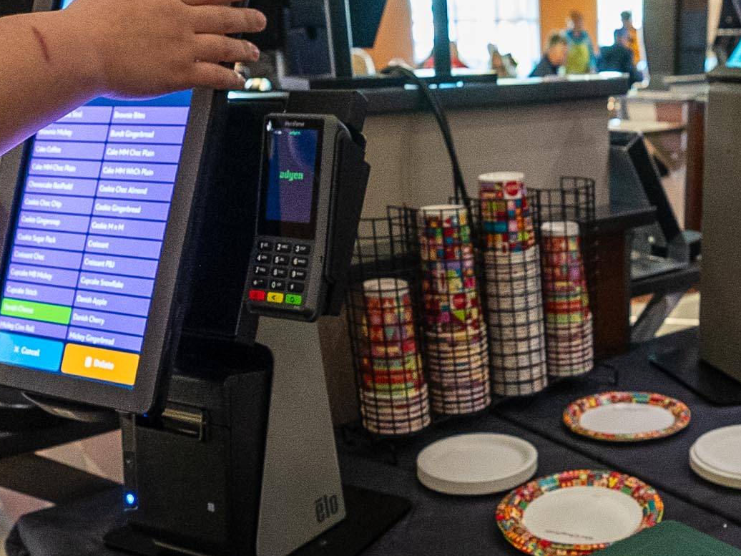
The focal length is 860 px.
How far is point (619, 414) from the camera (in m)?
1.206
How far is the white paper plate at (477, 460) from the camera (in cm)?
107.5
